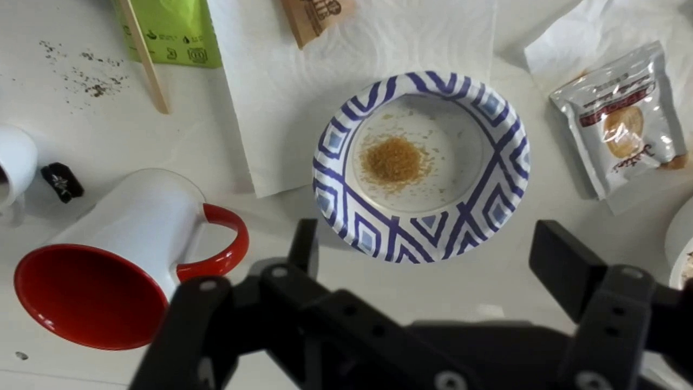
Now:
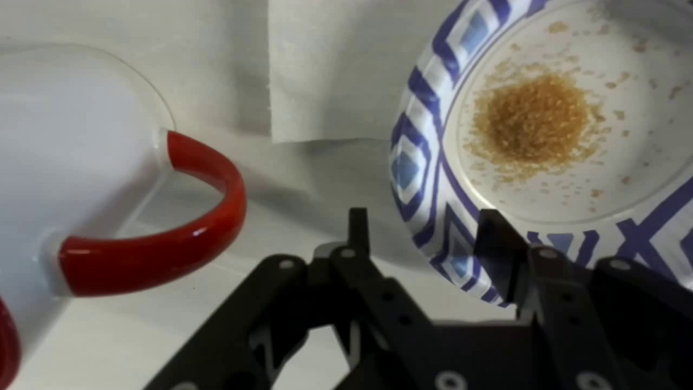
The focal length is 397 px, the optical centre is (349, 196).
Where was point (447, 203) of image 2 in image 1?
[355, 212]
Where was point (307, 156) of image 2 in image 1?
[278, 199]
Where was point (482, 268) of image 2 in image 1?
[381, 244]
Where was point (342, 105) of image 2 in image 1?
[290, 172]
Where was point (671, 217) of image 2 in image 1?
[478, 198]
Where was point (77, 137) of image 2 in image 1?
[165, 220]
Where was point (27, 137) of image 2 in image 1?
[149, 226]
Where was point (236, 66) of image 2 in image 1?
[230, 162]
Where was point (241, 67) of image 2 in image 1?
[233, 162]
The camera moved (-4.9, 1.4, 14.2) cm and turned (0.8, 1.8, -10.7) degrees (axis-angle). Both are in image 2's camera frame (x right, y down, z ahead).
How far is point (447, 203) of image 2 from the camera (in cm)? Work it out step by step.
In image 1: (355, 212)
Lens distortion: small
Corrected for the turn = (355, 212) rotated by (-0.8, -1.8, 10.7) degrees = (339, 217)
Parallax in x = 339 − 447 = -108 px
Pixels from centre = 339 − 349 = -10 px
Depth = (focal length × move right − pixels from centre × move ahead) ÷ parallax = (397 × (-4.9) − (-10) × 14.2) ÷ (-108) = (-1945.3 − (-142)) ÷ (-108) = -1803.3 ÷ (-108) = 16.7 cm
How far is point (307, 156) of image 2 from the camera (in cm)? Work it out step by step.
In image 1: (278, 199)
Lens distortion: small
Corrected for the turn = (278, 199) rotated by (-0.8, -1.8, 10.7) degrees = (265, 190)
Parallax in x = 265 − 307 = -42 px
Pixels from centre = 265 − 349 = -84 px
Depth = (focal length × move right − pixels from centre × move ahead) ÷ parallax = (397 × (-4.9) − (-84) × 14.2) ÷ (-42) = (-1945.3 − (-1192.8)) ÷ (-42) = -752.5 ÷ (-42) = 17.9 cm
